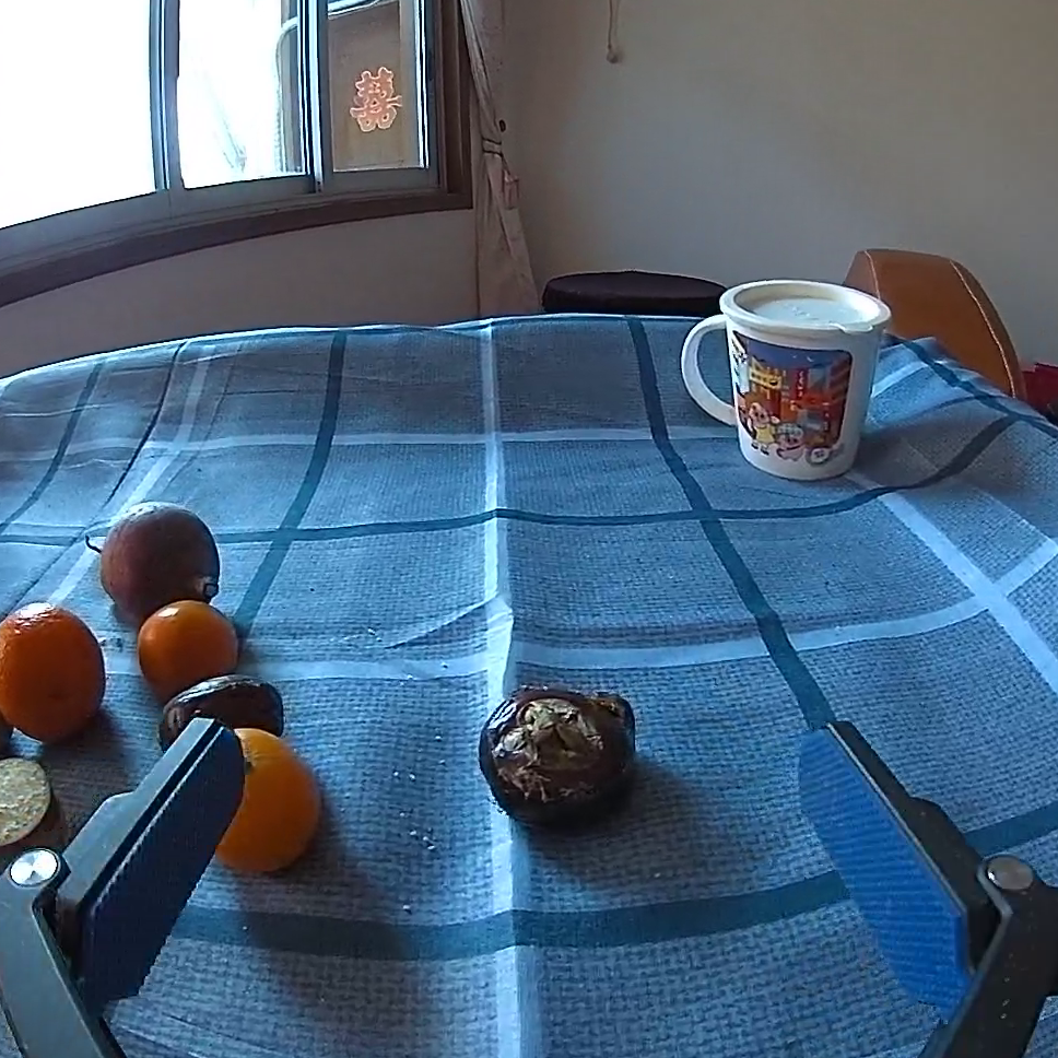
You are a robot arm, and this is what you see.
[request] Could you tell me whether the dark wrinkled round fruit @ (552, 752) would fit into a gap 9.5 cm wide? Reply YES or NO.
[reply] YES.
[request] Given the dark wrinkled round fruit @ (552, 752) and the mug, return the one closer to the camera.
[reply] The dark wrinkled round fruit.
[request] Estimate the true distance between the dark wrinkled round fruit @ (552, 752) and the mug @ (800, 342). Answer in cm.
[reply] 24.8 cm.
